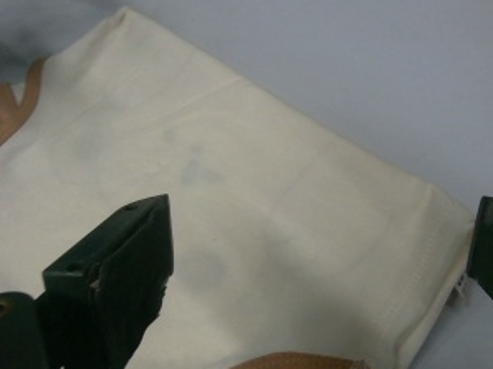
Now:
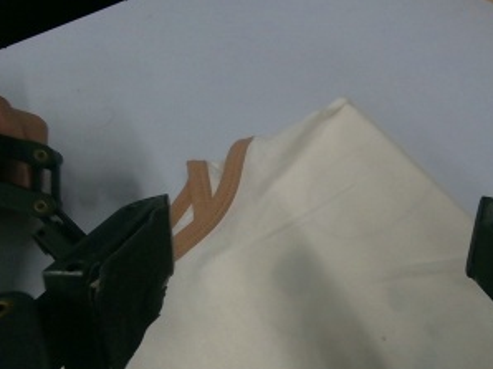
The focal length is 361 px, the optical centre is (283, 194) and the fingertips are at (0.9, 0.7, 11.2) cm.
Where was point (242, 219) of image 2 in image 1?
[45, 118]
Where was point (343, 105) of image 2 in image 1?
[127, 11]
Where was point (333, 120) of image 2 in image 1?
[122, 27]
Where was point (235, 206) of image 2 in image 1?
[38, 110]
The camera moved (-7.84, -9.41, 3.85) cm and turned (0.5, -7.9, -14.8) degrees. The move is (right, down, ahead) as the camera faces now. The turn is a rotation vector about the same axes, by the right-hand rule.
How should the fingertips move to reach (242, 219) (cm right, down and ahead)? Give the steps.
In image 1: (45, 118)
Lens distortion: small
With the camera's turn undone = (45, 118) rotated by (-0.5, 7.9, 14.8) degrees = (135, 79)
Parallax in y = 79 − 219 = -140 px
Pixels from centre = 79 − 194 = -115 px
Depth = (focal length × move down − pixels from centre × move ahead) / parallax = (361 × (-9.41) − (-115) × 3.85) / (-140) = (-3397.01 − (-442.75)) / (-140) = -2954.26 / (-140) = 21.1 cm
Right of the camera = (x − centre x) × depth / focal length = (242 − 283) × 21.1 / 361 = -2.4 cm
Down from the camera = (y − centre y) × depth / focal length = (219 − 194) × 21.1 / 361 = 1.5 cm
Offset = (right, down, depth) − fingertips = (-2.4, 1.5, 21.1) − (0.9, 0.7, 11.2) = (-3.3, 0.8, 9.9) cm
Between the fingers? no
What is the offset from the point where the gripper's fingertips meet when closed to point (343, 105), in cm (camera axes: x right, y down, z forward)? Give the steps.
In image 1: (127, 11)
Lens distortion: small
With the camera's turn undone = (127, 11) rotated by (-0.5, 7.9, 14.8) degrees = (231, -4)
Parallax in x = 231 − 343 = -112 px
Pixels from centre = 231 − 283 = -52 px
Depth = (focal length × move right − pixels from centre × move ahead) / parallax = (361 × (-7.84) − (-52) × 3.85) / (-112) = (-2830.24 − (-200.2)) / (-112) = -2630.04 / (-112) = 23.5 cm
Right of the camera = (x − centre x) × depth / focal length = (343 − 283) × 23.5 / 361 = 3.9 cm
Down from the camera = (y − centre y) × depth / focal length = (105 − 194) × 23.5 / 361 = -5.8 cm
Offset = (right, down, depth) − fingertips = (3.9, -5.8, 23.5) − (0.9, 0.7, 11.2) = (3.0, -6.5, 12.3) cm
Between the fingers? no
